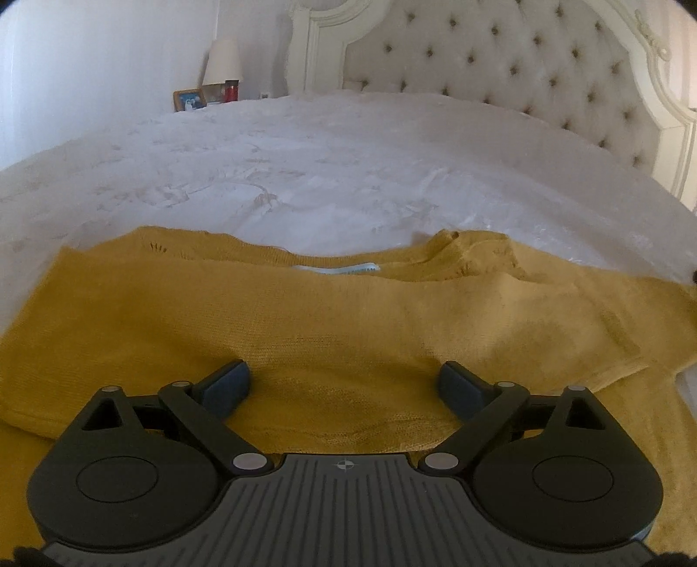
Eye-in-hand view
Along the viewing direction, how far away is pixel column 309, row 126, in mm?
589 mm
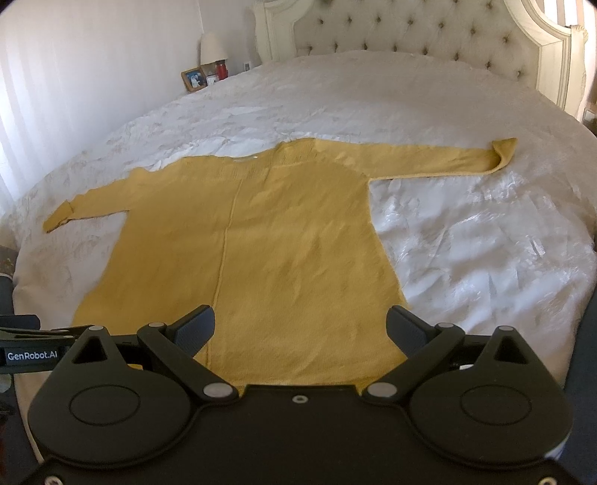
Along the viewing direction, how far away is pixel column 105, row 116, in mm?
1188 mm
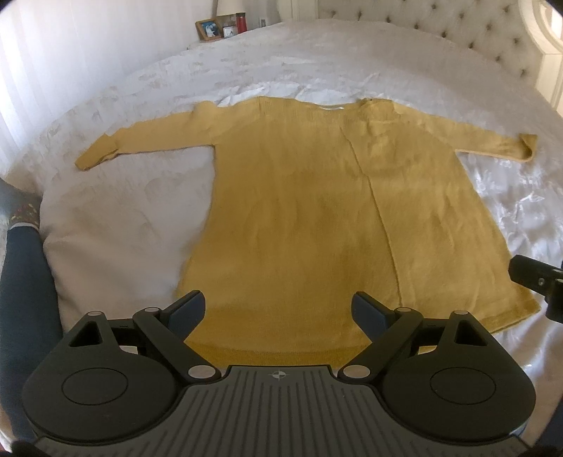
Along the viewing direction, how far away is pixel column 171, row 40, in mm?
1224 mm
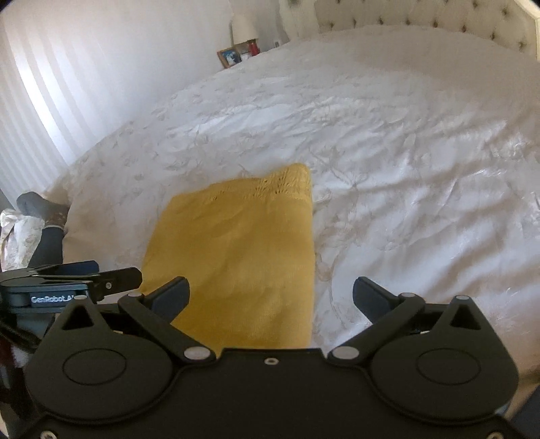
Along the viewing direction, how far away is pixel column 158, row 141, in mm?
575 mm
